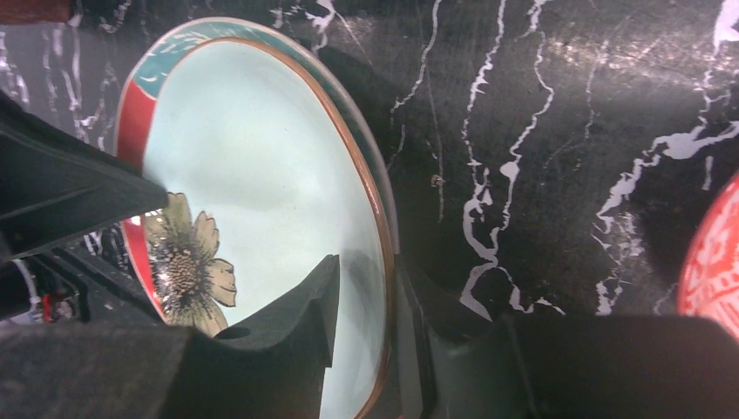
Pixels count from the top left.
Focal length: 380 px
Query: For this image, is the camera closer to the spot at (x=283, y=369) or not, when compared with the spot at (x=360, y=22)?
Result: Yes.
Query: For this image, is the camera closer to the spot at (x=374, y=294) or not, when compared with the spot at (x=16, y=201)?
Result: Yes.
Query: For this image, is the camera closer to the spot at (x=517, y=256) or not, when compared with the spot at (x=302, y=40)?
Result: Yes.
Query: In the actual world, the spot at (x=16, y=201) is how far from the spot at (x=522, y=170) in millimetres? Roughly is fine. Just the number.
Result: 248
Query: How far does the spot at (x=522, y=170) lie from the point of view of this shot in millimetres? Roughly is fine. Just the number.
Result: 154
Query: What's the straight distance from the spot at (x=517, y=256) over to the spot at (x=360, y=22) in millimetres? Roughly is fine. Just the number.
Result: 127
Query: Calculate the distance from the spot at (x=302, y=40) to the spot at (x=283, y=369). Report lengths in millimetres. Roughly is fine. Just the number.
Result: 176
